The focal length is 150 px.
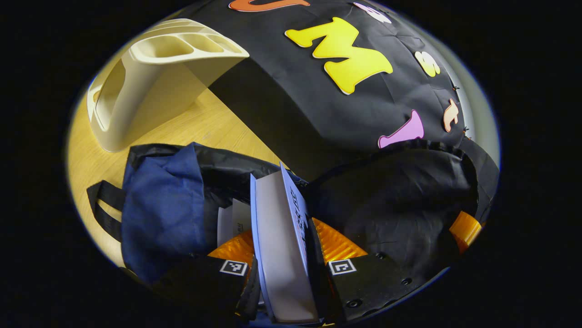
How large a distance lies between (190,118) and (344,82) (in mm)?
467

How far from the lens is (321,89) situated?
393mm

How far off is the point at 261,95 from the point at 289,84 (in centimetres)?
9.7

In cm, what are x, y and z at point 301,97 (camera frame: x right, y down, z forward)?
(3.6, -24.3, 40.2)

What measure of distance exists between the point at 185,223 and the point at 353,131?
522mm

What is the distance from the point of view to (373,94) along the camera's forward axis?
40.2 cm

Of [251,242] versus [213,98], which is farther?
[213,98]

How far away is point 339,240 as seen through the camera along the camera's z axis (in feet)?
0.313

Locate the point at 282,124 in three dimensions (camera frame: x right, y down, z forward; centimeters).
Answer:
(-2.6, -15.5, 44.9)

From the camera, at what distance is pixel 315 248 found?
0.086 m

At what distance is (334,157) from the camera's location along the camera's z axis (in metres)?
0.515

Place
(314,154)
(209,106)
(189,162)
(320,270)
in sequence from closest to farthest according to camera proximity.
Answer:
(320,270), (189,162), (209,106), (314,154)

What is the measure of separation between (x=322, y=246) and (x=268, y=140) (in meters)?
0.448

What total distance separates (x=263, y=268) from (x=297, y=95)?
1.514 feet

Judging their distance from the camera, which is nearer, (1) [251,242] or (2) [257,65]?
(1) [251,242]

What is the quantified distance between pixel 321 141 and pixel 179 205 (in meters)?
0.457

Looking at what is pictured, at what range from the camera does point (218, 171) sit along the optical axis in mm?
151

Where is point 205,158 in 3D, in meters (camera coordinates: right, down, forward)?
(-0.100, -0.010, 0.149)

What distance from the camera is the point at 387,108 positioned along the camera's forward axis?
414mm

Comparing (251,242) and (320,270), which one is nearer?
(320,270)

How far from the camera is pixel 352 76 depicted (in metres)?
0.367

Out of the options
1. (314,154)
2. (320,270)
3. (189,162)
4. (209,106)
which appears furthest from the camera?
(314,154)

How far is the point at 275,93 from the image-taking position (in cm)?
38.4
